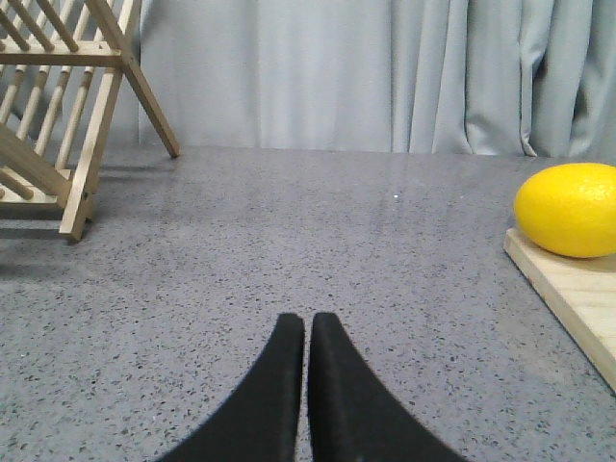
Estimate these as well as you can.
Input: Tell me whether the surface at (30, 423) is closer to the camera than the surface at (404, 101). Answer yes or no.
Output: Yes
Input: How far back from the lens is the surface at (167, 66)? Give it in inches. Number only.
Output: 26.1
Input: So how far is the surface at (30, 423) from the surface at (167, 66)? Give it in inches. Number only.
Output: 21.3
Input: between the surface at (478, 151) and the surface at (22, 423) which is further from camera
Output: surface at (478, 151)
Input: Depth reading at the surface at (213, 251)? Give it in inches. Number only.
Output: 14.9
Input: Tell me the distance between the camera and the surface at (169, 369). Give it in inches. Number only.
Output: 9.8
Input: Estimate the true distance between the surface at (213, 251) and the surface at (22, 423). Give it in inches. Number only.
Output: 7.2
